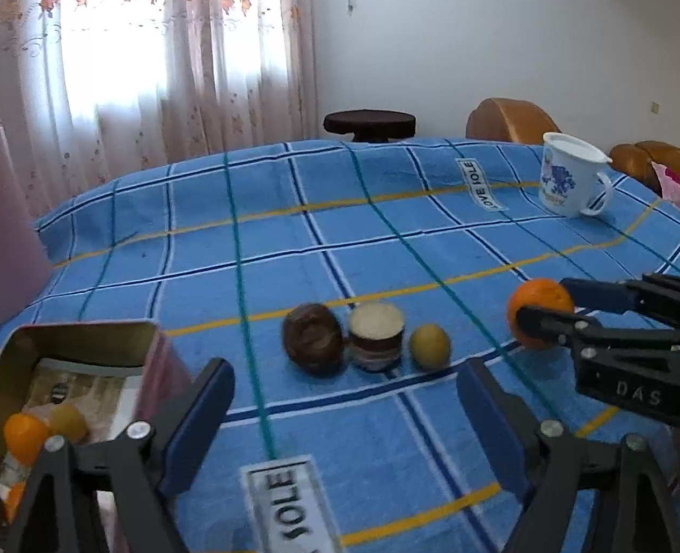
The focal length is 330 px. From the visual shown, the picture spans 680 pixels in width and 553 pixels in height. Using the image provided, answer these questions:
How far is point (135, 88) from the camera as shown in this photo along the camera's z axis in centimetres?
88.5

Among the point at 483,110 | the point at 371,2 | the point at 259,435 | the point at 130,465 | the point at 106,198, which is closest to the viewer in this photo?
the point at 130,465

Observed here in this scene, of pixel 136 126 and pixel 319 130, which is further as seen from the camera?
pixel 319 130

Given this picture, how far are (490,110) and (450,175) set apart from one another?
1293 mm

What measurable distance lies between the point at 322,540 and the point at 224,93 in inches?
66.94

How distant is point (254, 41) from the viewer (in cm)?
147.7

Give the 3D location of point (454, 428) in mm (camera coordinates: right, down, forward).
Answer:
(61, 82, 155)

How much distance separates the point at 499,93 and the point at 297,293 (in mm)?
2463

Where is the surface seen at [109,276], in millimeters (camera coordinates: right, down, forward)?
(-238, 1, 279)

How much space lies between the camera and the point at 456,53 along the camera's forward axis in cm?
185.7

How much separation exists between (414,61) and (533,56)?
0.91 metres

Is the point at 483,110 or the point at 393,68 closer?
the point at 483,110

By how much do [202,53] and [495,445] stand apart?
159.5 centimetres

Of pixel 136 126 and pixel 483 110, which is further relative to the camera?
pixel 483 110

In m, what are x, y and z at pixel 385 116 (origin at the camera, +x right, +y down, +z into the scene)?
(0.298, -1.050, 1.965)

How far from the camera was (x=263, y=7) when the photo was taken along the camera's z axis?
1435mm

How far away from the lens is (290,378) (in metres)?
0.19

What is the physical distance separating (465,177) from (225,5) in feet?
5.18

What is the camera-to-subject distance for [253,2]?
4.309 feet

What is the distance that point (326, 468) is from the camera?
0.462 ft

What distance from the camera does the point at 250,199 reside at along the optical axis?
0.36 m

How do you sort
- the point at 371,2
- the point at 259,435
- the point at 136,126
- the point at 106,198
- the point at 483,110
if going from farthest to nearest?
the point at 371,2, the point at 483,110, the point at 136,126, the point at 106,198, the point at 259,435

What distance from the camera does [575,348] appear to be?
11.6cm
